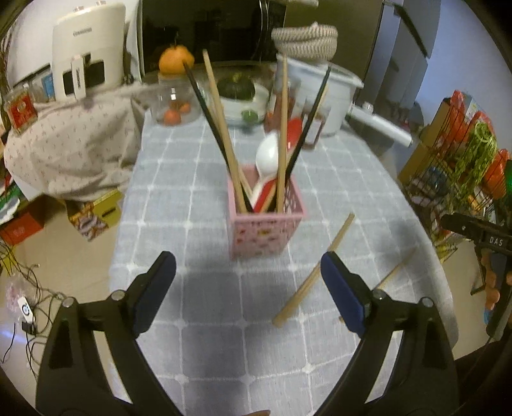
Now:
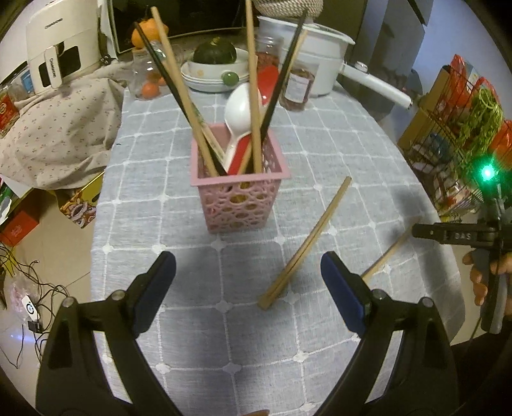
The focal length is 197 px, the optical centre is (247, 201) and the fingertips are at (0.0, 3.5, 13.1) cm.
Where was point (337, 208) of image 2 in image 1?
[342, 241]
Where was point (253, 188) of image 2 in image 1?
[277, 225]
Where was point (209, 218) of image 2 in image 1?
[236, 247]
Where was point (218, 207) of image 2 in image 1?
[245, 239]
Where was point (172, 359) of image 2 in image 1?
[192, 370]
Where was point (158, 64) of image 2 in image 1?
[203, 104]
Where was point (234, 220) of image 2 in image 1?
[255, 250]
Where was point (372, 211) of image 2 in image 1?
[372, 244]
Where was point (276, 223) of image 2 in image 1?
[289, 253]
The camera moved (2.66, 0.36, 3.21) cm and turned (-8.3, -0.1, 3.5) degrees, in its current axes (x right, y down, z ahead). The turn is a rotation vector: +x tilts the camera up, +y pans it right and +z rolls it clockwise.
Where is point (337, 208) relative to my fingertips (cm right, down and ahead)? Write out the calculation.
Same point in image 1: (342, 241)
Lens distortion: too large to triangulate
Depth by eye ≈ 25.3 cm
Right of the camera ≈ 12.5 cm
Down from the camera ≈ 1.0 cm
From the fingertips = (right, down, depth) − fingertips = (12.5, 1.0, 25.3) − (0.0, 3.5, 13.1) = (12.5, -2.5, 12.2) cm
Would the fingertips close on that exact spot? no
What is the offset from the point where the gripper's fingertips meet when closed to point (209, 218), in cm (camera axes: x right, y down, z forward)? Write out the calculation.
Same point in image 1: (236, 247)
Lens distortion: small
Without the rotation = (236, 247) rotated by (8.3, 0.1, -3.5) degrees = (238, 218)
Disparity in x = 238 − 209 = 29 px
Pixels from centre = 238 − 247 = -9 px
Depth = (focal length × move right − pixels from centre × move ahead) / disparity = (197 × 2.66 − (-9) × 3.21) / 29 = (524.02 − (-28.89)) / 29 = 552.91 / 29 = 19.1 cm
Right of the camera = (x − centre x) × depth / focal length = (209 − 247) × 19.1 / 197 = -3.7 cm
Down from the camera = (y − centre y) × depth / focal length = (218 − 201) × 19.1 / 197 = 1.6 cm
From the fingertips = (right, down, depth) − fingertips = (-3.7, 1.6, 19.1) − (0.0, 3.5, 13.1) = (-3.7, -1.9, 6.0) cm
Would the fingertips close on that exact spot? no
